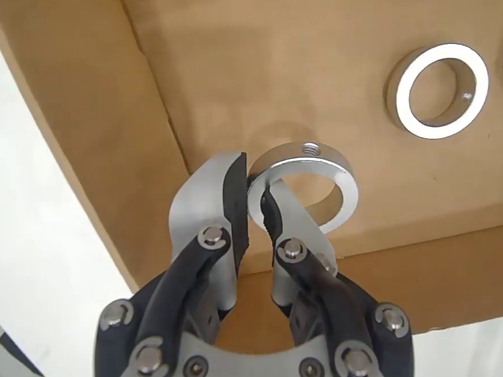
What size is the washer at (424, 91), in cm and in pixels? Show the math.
Actual size ≈ 5.3 cm
Edge pixels: (387, 91), (487, 91)
Size in pixels = 487 - 387 = 100 px
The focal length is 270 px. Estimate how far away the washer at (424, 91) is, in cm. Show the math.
Distance = focal length * actual size / size in pixels = 270 * 5.3 / 100 = 14.3 cm
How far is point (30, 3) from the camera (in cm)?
10.1
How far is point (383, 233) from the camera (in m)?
0.19
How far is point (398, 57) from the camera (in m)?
0.15
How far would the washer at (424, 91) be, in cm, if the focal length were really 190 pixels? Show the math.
Distance = focal length * actual size / size in pixels = 190 * 5.3 / 100 = 10.1 cm
